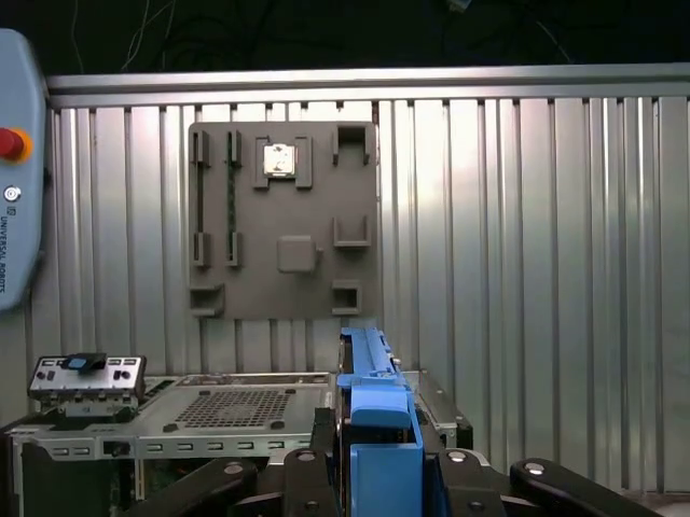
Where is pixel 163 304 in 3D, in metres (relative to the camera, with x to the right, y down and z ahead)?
(-0.206, 0.046, 0.481)

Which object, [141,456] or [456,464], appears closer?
[456,464]

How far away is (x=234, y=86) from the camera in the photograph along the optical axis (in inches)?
18.89

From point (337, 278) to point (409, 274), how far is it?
0.264ft

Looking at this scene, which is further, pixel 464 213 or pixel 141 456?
pixel 464 213

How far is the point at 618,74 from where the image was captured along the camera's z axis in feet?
1.569

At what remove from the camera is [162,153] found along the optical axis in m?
0.479

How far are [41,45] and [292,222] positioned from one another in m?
1.400

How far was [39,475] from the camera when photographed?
33.7cm

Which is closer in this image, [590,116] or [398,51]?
[590,116]

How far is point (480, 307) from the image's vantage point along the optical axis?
482 mm

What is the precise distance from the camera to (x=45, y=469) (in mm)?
346

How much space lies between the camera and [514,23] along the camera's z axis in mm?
1302

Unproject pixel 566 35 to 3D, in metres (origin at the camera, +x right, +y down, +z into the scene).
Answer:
(0.686, -0.710, 1.305)

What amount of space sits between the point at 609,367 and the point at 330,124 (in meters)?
0.421

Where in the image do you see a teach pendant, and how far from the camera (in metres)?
(17,163), 0.442 metres

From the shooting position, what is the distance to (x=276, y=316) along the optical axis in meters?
0.475

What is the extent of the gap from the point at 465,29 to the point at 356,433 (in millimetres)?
1452
